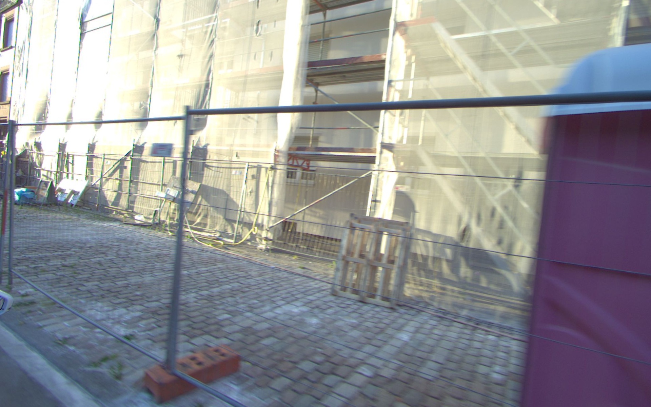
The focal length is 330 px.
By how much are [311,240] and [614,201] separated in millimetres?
8164

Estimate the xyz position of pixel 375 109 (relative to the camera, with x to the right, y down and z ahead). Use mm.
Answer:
(205, -421, 1419)

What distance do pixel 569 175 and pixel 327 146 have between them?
815 centimetres

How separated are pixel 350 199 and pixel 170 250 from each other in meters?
4.51

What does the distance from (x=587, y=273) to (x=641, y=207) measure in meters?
0.31

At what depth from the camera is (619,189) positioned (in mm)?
1368

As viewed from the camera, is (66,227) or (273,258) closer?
(273,258)

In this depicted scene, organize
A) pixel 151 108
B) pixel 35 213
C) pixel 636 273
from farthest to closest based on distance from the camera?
pixel 151 108, pixel 35 213, pixel 636 273

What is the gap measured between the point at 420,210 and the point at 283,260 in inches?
135

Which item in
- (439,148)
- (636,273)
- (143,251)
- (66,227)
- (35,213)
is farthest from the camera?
(35,213)

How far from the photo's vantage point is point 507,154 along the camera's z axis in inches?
279

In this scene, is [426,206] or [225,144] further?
[225,144]

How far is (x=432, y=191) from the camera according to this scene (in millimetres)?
7851

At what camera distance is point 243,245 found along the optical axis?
852 centimetres

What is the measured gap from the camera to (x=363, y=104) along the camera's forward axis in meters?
1.43

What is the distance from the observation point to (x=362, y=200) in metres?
8.83

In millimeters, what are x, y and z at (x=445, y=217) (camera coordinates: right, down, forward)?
(2719, 116, 7703)

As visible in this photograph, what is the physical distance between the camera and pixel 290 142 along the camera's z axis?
26.8ft

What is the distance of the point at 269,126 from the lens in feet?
34.5

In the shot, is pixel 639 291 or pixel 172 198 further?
pixel 172 198

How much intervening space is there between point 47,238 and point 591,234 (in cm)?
924

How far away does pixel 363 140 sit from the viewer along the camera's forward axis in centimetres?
881

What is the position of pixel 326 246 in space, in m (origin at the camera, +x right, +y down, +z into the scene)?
(-0.03, 0.91, 9.50)
